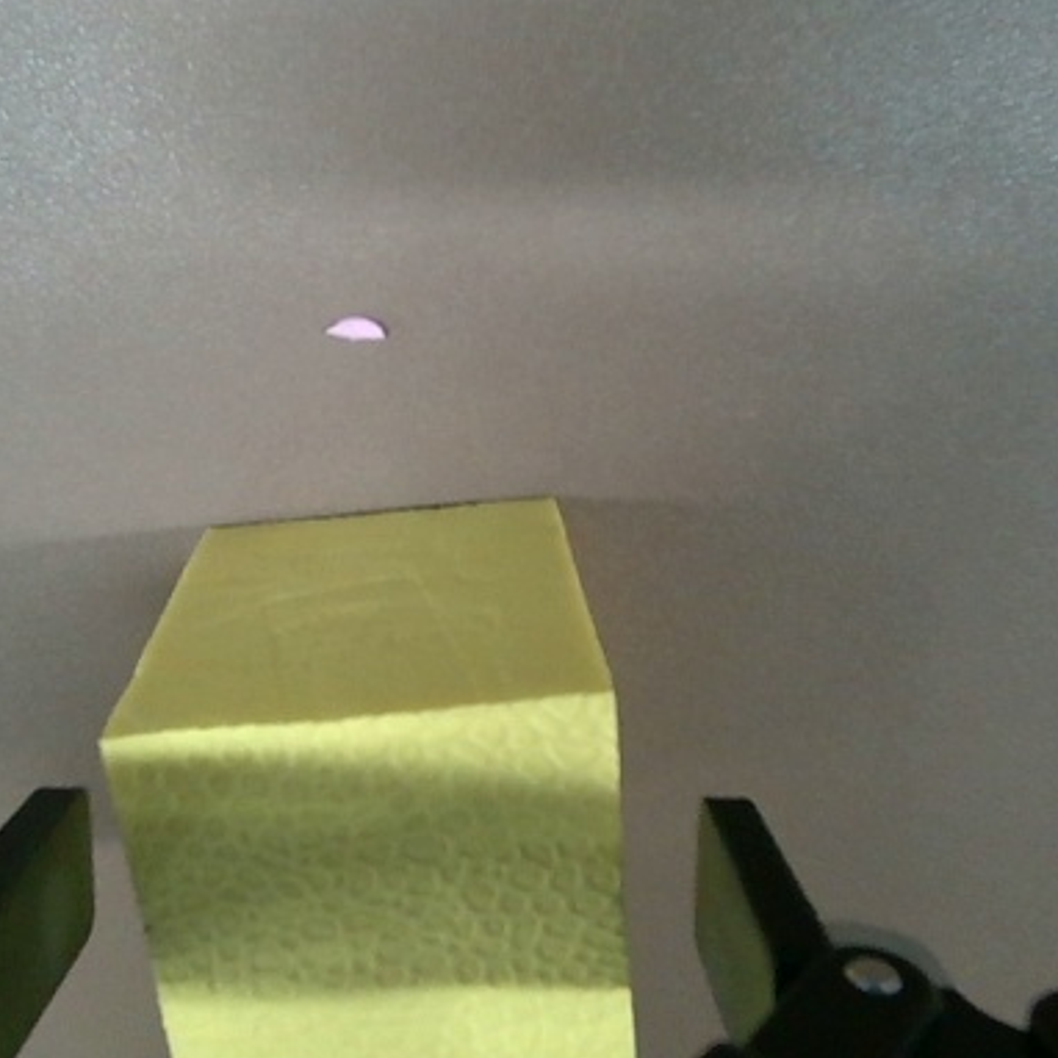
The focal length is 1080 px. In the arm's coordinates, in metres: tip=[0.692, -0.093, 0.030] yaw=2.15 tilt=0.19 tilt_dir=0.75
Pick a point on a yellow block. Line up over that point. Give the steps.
Yellow block: at (378, 862)
Where the gripper would land: (395, 855)
Error right in the image: about -0.001 m
Error up in the image: about 0.022 m
Image right, in the arm's axes = (cos(yaw), sin(yaw)) = (cos(2.15), sin(2.15)) = (-0.547, 0.837)
Image up, in the arm's axes = (-sin(yaw), cos(yaw)) = (-0.837, -0.547)
Move = error right * image right + error up * image up = -0.001 * (-0.547, 0.837) + 0.022 * (-0.837, -0.547) = (-0.018, -0.013) m
Goal = tip + move = (0.692, -0.093) + (-0.018, -0.013) = (0.674, -0.106) m
Length of the move = sqrt((-0.018)^2 + (-0.013)^2) = 0.022 m
Lined up already (within 0.02 m)? 0.022 >= 0.02, so no
